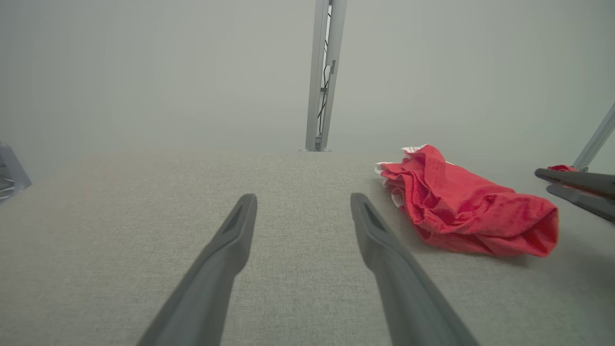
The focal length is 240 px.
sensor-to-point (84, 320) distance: 6 inches.
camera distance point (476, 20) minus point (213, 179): 11 inches.
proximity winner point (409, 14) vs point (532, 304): Point (532, 304).
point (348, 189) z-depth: 13 inches.
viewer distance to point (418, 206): 9 inches.
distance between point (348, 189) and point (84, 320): 11 inches.
